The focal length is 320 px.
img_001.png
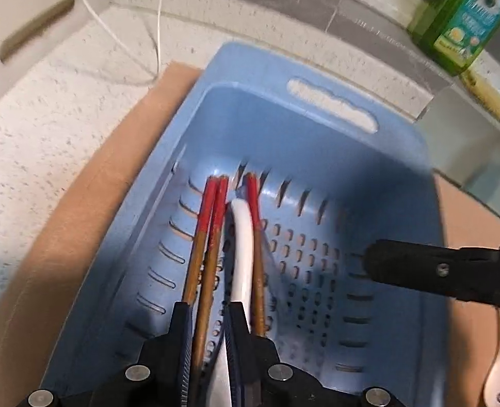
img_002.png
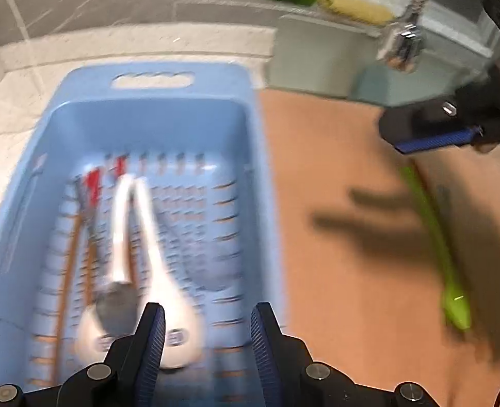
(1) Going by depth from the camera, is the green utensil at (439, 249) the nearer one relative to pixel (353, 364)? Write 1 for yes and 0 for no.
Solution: 0
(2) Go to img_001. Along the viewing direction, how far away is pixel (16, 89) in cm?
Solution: About 22.9 cm.
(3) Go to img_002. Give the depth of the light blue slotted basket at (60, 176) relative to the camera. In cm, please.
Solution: That's 23.7 cm.
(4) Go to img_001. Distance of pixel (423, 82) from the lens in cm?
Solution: 37.1 cm.
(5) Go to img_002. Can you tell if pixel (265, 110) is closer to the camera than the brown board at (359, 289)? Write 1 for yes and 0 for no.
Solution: 0
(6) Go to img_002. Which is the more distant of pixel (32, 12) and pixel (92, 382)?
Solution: The more distant is pixel (32, 12).
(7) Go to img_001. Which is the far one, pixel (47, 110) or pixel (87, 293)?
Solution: Pixel (47, 110), it's more distant.
